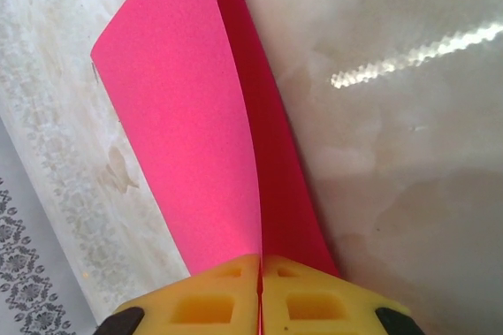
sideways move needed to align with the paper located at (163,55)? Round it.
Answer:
Left by 3 centimeters
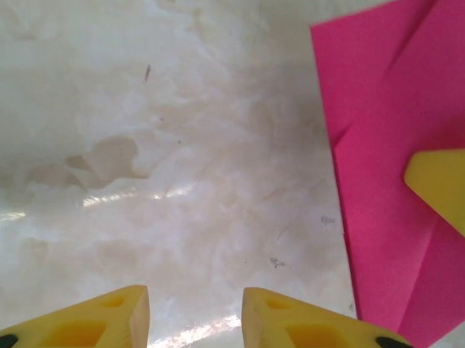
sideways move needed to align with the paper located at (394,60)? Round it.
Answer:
Right by 8 centimeters
